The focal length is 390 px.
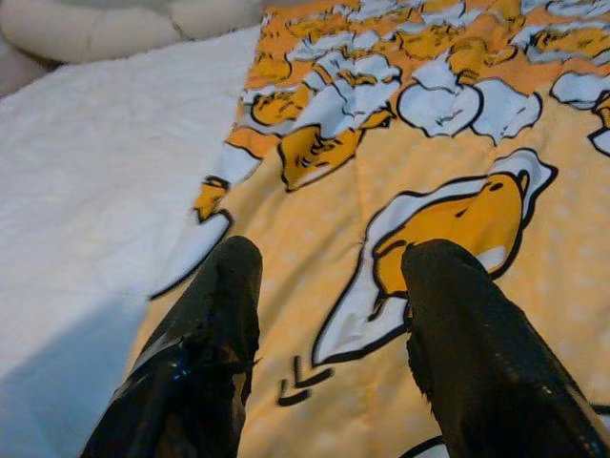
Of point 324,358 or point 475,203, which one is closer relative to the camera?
point 324,358

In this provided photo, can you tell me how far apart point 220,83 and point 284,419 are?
0.690m

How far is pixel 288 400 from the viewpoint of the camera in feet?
0.837

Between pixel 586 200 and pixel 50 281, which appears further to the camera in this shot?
pixel 50 281

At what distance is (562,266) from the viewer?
28.1cm

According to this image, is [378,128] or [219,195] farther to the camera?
[378,128]

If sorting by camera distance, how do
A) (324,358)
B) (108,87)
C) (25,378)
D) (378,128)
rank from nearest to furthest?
1. (324,358)
2. (25,378)
3. (378,128)
4. (108,87)

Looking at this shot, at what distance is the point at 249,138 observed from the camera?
505 mm

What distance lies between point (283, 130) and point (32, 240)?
33.6 centimetres

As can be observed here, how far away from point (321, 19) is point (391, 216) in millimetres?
848

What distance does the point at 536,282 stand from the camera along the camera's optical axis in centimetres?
27.5

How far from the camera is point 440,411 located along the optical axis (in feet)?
0.256

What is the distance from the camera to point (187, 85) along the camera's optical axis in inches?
32.12

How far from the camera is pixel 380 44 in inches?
29.21

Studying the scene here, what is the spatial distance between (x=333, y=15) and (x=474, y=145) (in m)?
0.766

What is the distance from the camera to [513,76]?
52.2cm

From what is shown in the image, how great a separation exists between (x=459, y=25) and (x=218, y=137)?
1.786 feet

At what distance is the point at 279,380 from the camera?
0.264m

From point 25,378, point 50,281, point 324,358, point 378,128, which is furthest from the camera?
point 378,128

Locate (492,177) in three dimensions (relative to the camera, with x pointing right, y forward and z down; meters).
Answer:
(0.170, 0.346, -0.045)

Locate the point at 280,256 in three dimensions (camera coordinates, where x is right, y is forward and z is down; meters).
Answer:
(-0.020, 0.327, 0.024)

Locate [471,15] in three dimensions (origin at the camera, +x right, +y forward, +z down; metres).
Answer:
(0.352, 0.805, -0.447)

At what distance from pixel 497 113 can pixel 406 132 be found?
4.32 inches
